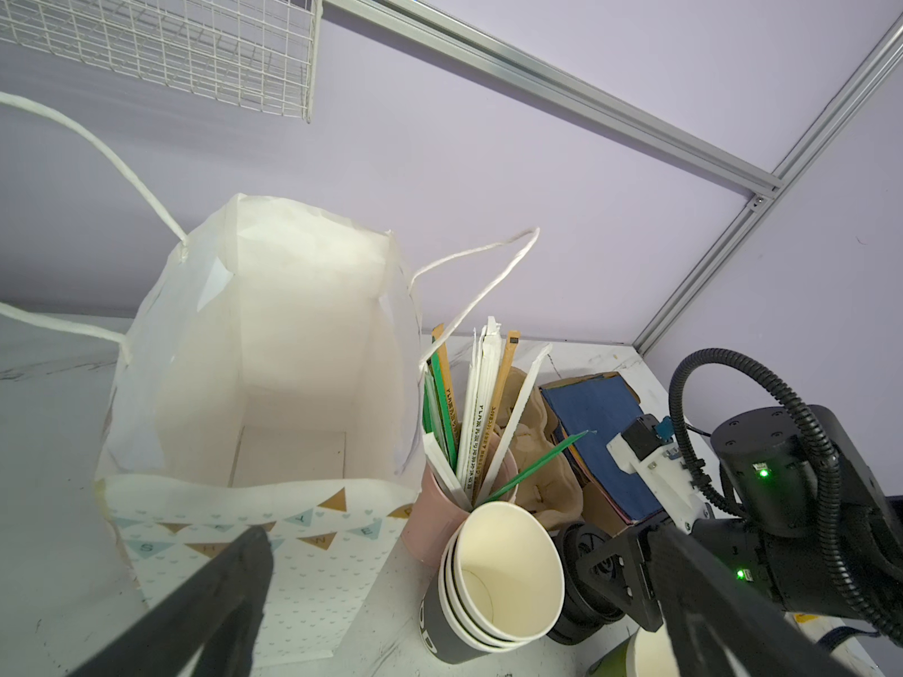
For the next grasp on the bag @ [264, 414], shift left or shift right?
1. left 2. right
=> 1
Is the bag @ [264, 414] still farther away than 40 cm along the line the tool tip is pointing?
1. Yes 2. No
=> 2
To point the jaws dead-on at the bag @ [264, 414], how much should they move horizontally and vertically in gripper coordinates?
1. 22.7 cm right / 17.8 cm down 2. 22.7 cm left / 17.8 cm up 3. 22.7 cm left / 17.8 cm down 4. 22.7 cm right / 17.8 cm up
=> 3
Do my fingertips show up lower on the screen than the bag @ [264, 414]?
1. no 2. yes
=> 2
